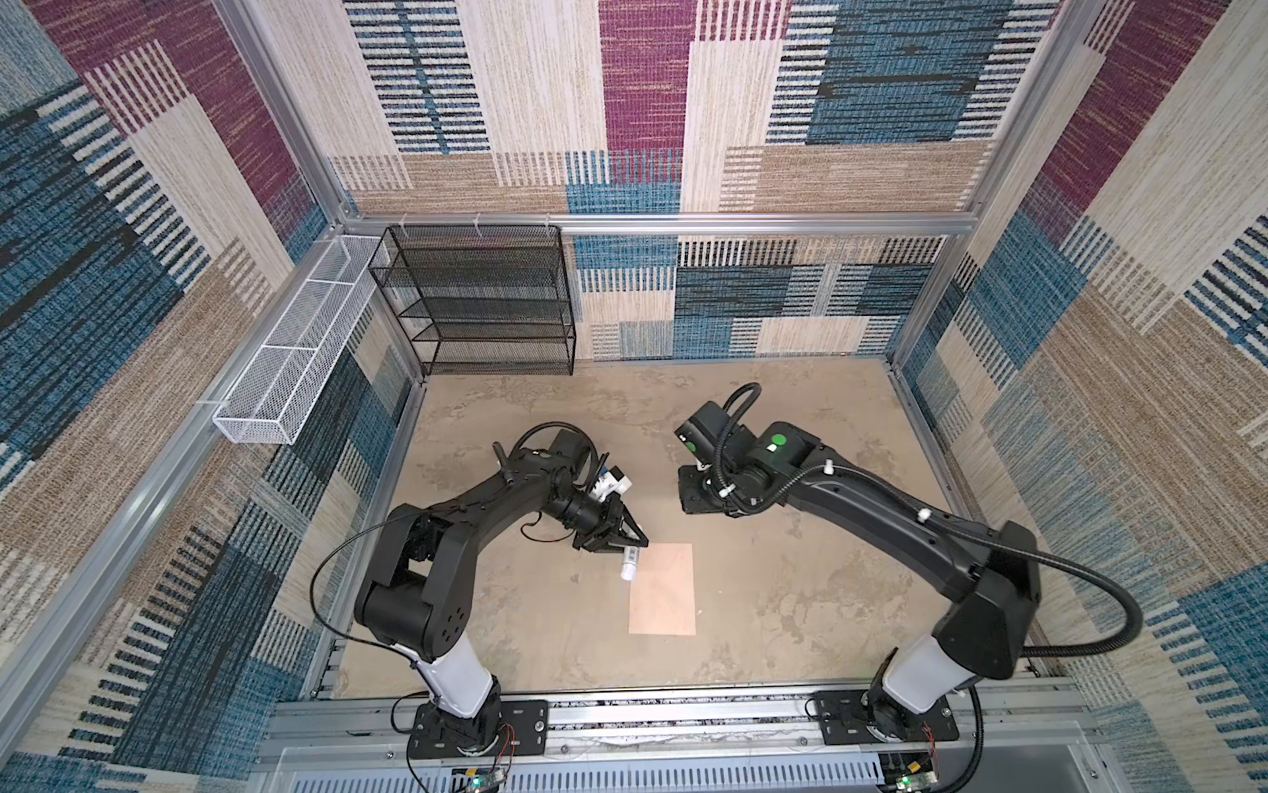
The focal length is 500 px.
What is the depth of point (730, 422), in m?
0.602
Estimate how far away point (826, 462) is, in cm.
52.2
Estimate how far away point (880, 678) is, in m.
0.662
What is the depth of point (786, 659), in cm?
80.7
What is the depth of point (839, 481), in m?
0.504
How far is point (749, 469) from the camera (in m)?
0.542
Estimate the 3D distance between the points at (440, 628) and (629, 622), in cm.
43.6
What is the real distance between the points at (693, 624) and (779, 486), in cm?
41.7
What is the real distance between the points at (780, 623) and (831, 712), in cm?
14.0
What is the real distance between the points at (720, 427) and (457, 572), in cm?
32.3
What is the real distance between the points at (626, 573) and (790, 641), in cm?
30.2
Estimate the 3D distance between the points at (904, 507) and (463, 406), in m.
0.951
